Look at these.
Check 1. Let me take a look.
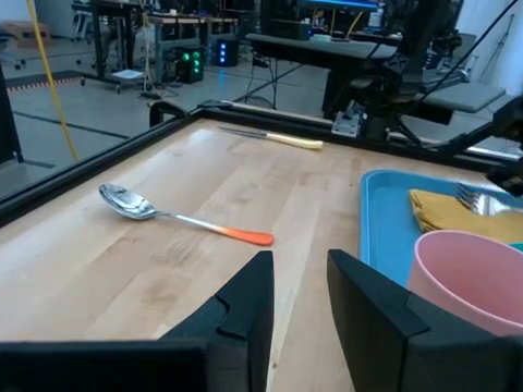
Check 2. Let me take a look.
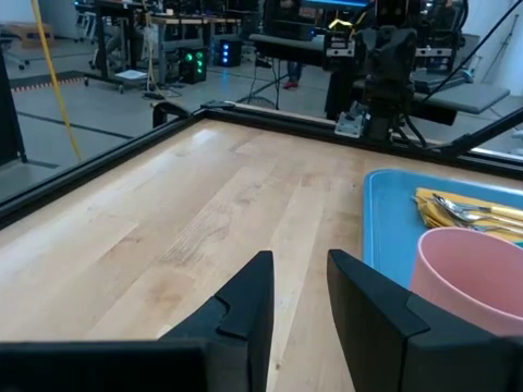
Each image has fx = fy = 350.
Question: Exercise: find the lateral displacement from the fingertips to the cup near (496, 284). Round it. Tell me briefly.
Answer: Should be 5in to the right.

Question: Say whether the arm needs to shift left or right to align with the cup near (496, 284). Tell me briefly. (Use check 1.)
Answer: That's right.

